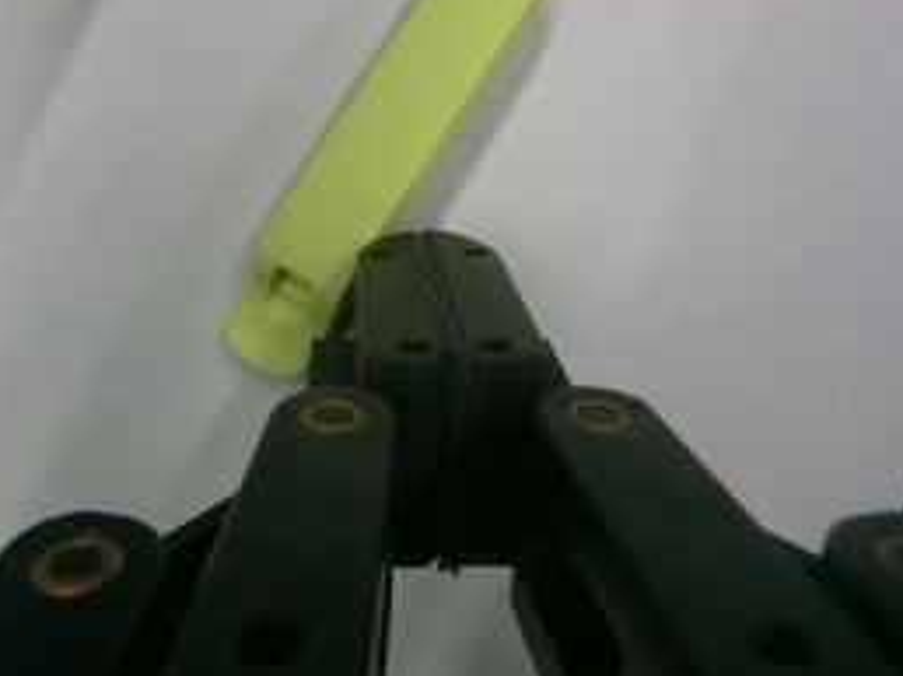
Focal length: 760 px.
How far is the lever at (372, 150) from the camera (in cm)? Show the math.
Actual size ≈ 1.5 cm
Endpoints: (333, 125), (421, 182)
Size in the image = √((421 − 333)² + (182 − 125)²) = 105 px
Depth = focal length × actual size ÷ size in the image = 760 × 1.5 ÷ 105 = 10.9 cm
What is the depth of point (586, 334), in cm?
11.0
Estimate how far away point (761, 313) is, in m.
0.11
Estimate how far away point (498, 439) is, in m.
0.08
